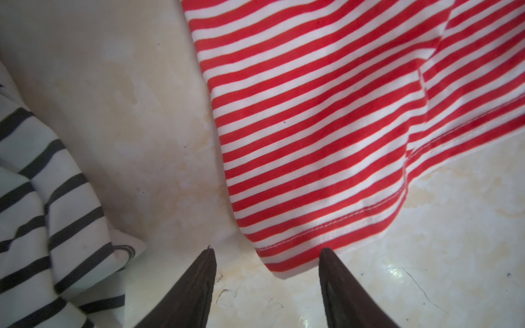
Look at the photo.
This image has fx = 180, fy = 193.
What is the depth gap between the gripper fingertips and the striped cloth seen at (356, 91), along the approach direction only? 4.4 centimeters or so.
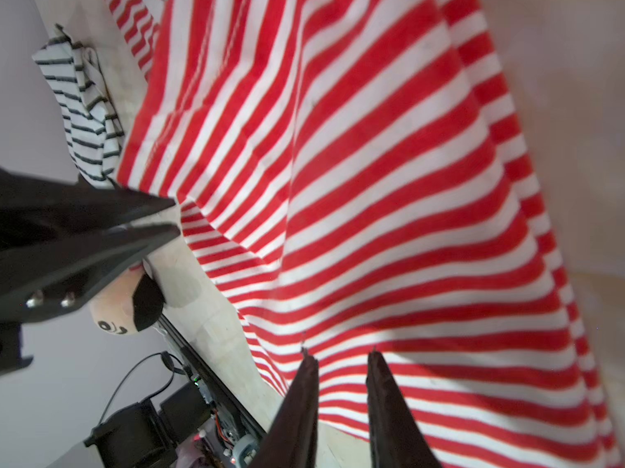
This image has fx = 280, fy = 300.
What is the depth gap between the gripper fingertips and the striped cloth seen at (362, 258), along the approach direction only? 1.7 centimeters or so.
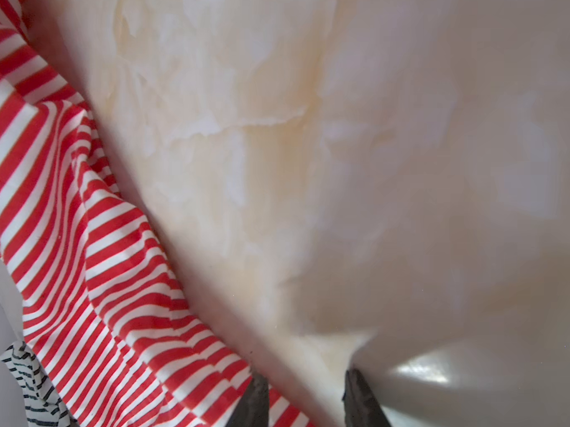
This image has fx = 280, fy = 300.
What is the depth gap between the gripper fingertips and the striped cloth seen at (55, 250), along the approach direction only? 6.8 centimeters or so.
